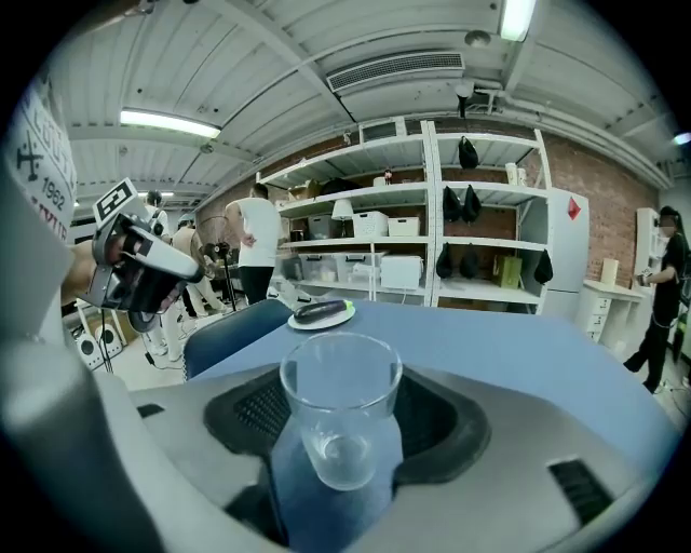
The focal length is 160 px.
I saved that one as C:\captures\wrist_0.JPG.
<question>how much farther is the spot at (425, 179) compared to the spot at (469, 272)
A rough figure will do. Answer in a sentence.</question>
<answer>Subtracting the depth of the spot at (469, 272) from that of the spot at (425, 179) gives 0.5 m.</answer>
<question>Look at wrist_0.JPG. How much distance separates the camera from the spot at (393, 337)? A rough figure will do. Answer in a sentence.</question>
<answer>From the lens, the spot at (393, 337) is about 0.3 m away.</answer>
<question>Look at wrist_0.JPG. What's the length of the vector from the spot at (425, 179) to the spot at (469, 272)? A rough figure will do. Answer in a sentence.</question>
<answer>The spot at (469, 272) lies at a distance from the spot at (425, 179) of about 1.1 m.</answer>
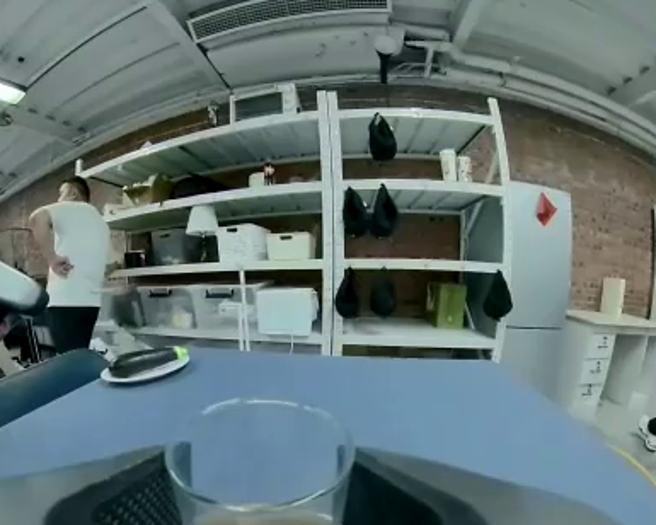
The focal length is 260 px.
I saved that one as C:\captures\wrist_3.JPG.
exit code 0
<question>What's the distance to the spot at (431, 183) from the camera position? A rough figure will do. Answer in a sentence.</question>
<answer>In camera coordinates, the spot at (431, 183) has a depth of 1.4 m.</answer>
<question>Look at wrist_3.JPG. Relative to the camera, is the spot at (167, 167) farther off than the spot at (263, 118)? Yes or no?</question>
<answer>yes</answer>
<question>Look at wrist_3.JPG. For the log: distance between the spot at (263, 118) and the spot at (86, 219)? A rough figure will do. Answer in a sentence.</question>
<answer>A straight line from the spot at (263, 118) to the spot at (86, 219) would be 1.2 m long.</answer>
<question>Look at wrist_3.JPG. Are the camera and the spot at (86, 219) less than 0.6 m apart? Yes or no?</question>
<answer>no</answer>
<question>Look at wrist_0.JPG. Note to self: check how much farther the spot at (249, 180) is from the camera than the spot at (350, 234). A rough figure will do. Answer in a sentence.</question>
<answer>The depth offset of the spot at (249, 180) relative to the spot at (350, 234) is 1.0 m.</answer>
